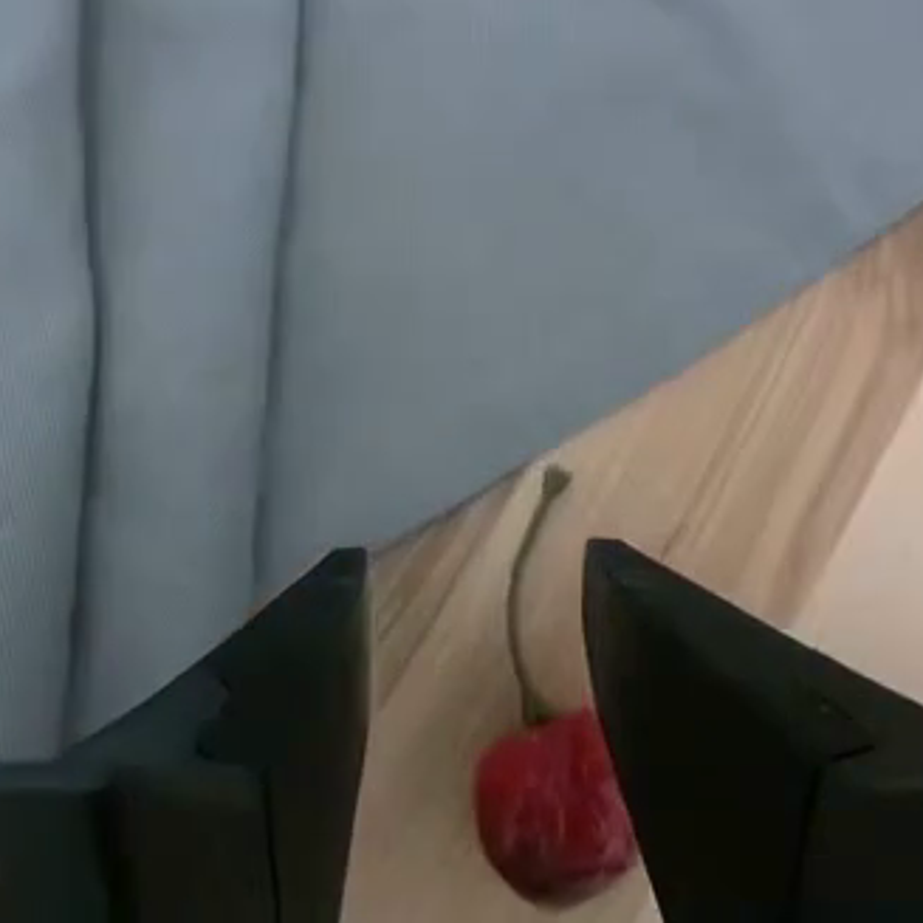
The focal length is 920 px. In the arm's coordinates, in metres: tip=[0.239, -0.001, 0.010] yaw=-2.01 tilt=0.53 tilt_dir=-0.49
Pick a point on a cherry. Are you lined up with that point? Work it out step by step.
Cherry: at (551, 808)
Where the gripper would land: (455, 585)
Gap right in the image: about 0.011 m
Gap up in the image: about -0.029 m
Image right, in the arm's axes = (cos(yaw), sin(yaw)) = (cos(-2.01), sin(-2.01)) = (-0.425, -0.905)
Image up, in the arm's axes = (-sin(yaw), cos(yaw)) = (0.905, -0.425)
Move = gap right * image right + gap up * image up = 0.011 * (-0.425, -0.905) + (-0.029) * (0.905, -0.425) = (-0.031, 0.002) m
Target = tip + move = (0.239, -0.001) + (-0.031, 0.002) = (0.208, 0.001) m
Distance to move = sqrt((-0.031)^2 + 0.002^2) = 0.031 m
Lined up (within 0.02 m)? 0.031 >= 0.02, so no
